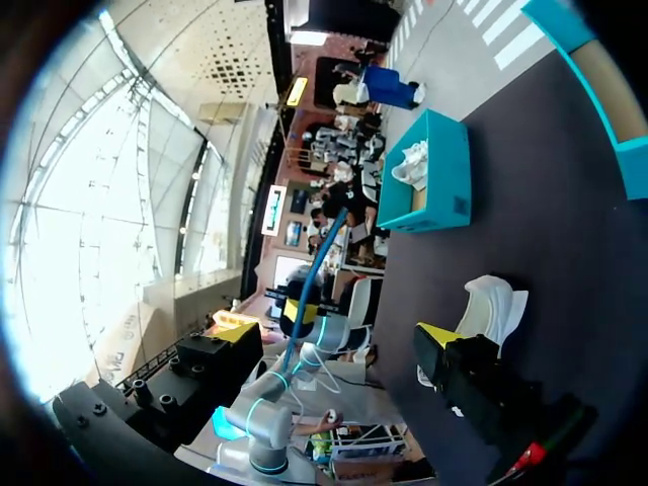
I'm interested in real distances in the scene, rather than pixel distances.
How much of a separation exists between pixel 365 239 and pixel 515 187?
2107 millimetres

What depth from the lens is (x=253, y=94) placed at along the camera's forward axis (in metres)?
4.98

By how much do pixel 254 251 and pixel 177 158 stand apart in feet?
13.70

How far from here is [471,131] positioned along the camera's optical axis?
444 millimetres

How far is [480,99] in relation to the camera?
1159mm

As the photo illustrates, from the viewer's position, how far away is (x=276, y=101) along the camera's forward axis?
18.539 ft

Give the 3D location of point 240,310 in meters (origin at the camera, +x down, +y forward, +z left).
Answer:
(1.866, 5.848, 2.981)

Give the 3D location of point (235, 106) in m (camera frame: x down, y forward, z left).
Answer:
(-4.398, 4.941, 3.172)

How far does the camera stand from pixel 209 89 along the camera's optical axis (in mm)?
3990

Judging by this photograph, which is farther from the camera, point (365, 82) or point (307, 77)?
point (307, 77)

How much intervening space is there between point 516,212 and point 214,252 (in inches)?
284.00

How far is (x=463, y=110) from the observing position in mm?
1431

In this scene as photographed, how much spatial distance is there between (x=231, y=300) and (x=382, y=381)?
23.650 feet

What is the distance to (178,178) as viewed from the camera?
4.25m

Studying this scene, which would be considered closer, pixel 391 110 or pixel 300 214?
pixel 391 110

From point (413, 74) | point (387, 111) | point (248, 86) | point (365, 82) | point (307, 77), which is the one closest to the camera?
point (365, 82)

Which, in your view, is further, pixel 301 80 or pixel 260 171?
pixel 260 171

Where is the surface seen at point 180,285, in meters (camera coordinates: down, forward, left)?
(0.997, 4.703, 4.382)

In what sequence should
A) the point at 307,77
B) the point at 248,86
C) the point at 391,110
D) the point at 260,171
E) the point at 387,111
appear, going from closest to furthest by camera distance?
the point at 391,110 → the point at 387,111 → the point at 248,86 → the point at 307,77 → the point at 260,171

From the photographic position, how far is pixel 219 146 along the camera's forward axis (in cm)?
527.2

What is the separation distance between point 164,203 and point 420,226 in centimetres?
574.3

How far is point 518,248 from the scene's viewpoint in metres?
0.29

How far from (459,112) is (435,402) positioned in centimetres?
223.0
